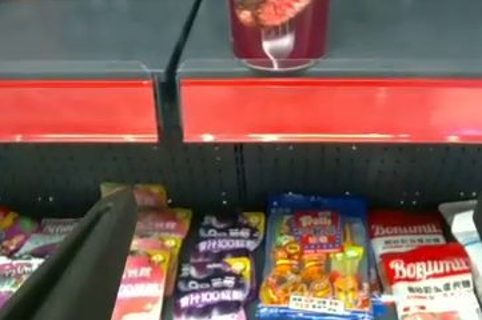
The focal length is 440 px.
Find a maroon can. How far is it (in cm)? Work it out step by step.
Position in the image: (278, 4)
Endpoints: (231, 24), (326, 24)
Span in the image = 326 - 231 = 95 px
Actual span ~ 6.0 cm
Depth = focal length * actual span / span in the image = 440 * 6.0 / 95 = 27.8 cm
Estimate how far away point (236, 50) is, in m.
0.287
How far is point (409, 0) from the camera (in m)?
0.372
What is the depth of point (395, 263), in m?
0.652
